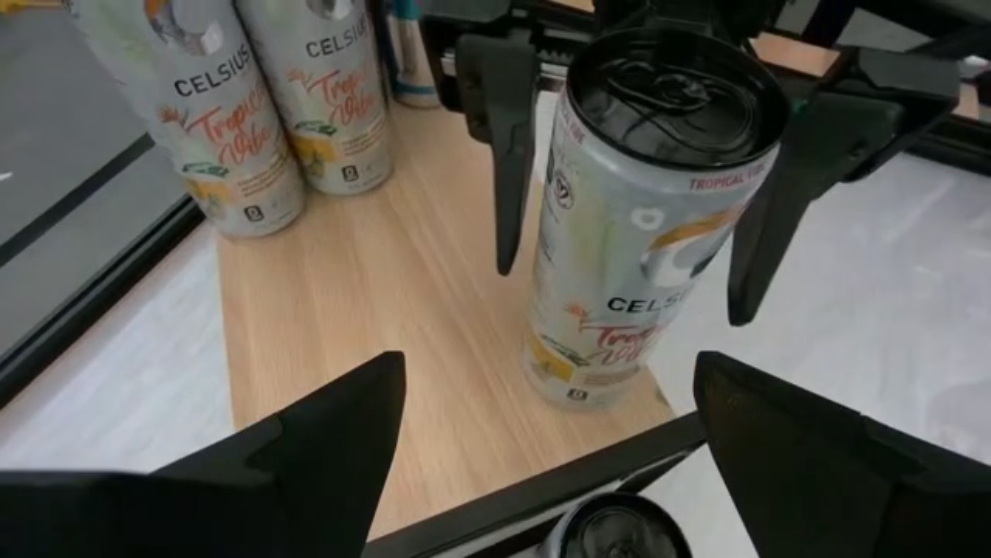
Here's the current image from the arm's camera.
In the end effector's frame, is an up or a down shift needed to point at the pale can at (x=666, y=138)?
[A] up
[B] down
A
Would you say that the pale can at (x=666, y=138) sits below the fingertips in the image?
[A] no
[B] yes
A
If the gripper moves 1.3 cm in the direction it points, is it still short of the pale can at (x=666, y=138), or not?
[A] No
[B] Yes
B
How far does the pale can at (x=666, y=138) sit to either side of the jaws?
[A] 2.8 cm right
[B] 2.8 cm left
A
